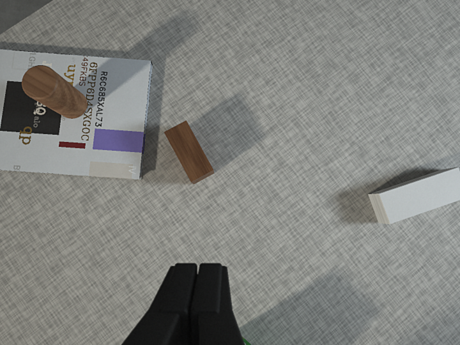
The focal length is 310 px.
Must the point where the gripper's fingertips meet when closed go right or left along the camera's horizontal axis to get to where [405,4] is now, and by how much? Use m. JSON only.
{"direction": "right", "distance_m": 0.229}

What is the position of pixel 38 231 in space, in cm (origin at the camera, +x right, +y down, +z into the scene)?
(-21.0, 6.5, 33.9)

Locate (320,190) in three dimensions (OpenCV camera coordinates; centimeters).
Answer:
(10.4, 2.1, 35.4)

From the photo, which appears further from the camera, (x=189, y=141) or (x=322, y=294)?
(x=322, y=294)

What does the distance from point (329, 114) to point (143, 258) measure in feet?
0.885

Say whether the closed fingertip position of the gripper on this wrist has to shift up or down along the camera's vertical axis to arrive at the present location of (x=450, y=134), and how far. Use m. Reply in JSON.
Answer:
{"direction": "up", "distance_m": 0.088}

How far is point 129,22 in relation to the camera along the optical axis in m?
0.368

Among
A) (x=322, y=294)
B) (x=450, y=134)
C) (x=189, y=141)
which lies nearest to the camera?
(x=189, y=141)

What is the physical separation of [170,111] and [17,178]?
0.611ft

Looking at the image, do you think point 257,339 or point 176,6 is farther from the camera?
point 176,6

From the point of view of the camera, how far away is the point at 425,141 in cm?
36.4

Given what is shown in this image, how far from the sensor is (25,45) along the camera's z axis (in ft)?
1.183

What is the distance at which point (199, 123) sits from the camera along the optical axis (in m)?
0.358

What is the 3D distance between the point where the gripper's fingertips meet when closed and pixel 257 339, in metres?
0.260

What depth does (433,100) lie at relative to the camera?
37.0 centimetres

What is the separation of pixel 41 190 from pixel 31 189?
1.1cm

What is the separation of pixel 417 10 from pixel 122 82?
0.368 meters

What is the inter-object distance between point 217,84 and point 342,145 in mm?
163

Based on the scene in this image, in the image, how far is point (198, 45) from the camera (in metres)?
0.368

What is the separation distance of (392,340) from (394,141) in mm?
223

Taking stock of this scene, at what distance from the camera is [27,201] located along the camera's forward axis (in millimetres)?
342

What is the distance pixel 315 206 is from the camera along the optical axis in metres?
0.352

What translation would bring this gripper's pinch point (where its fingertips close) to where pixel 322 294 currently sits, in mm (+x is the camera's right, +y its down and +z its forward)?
(114, 92, 223)

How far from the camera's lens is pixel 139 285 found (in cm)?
33.6

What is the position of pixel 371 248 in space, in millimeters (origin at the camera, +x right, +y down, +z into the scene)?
(159, 86, 349)

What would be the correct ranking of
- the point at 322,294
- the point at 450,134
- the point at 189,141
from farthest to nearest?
the point at 450,134
the point at 322,294
the point at 189,141

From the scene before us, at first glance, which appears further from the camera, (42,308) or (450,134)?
(450,134)
